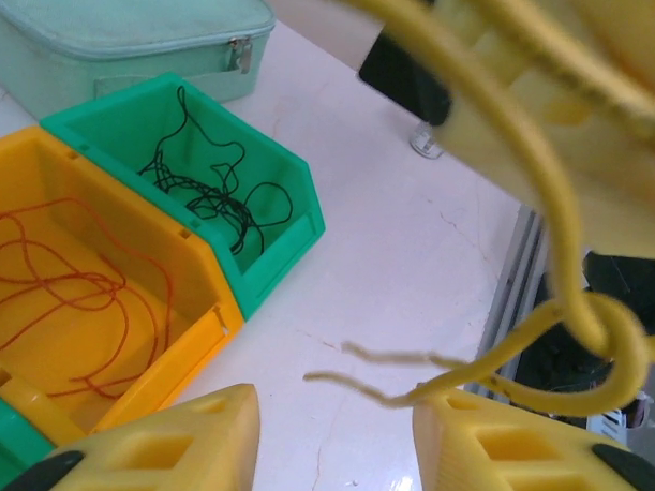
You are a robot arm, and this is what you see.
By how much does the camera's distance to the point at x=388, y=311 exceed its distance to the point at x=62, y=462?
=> 317 millimeters
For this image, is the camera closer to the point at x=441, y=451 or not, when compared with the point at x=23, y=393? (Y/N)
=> Y
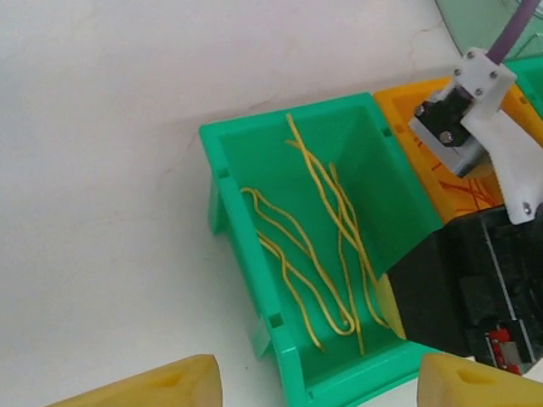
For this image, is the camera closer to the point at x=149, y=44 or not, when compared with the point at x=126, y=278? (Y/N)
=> N
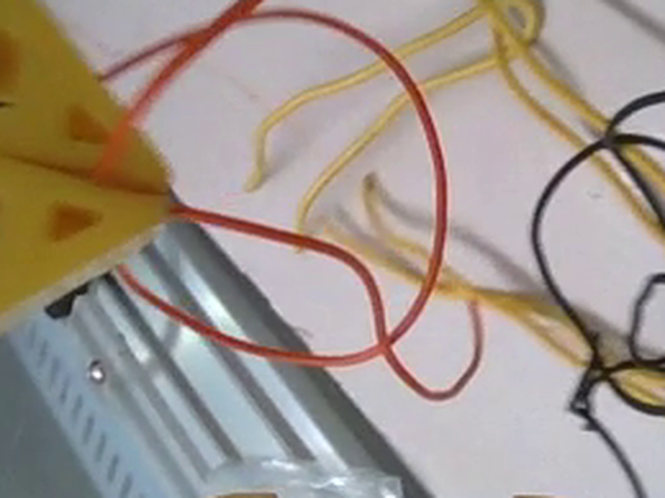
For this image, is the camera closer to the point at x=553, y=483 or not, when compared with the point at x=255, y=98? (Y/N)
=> Y
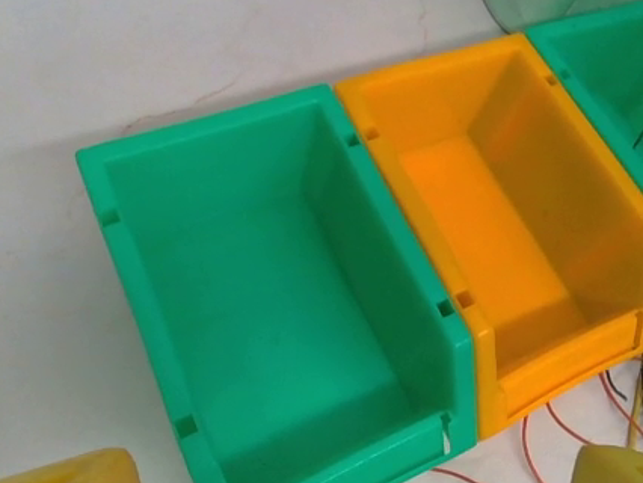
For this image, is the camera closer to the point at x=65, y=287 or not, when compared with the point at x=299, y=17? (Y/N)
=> Y
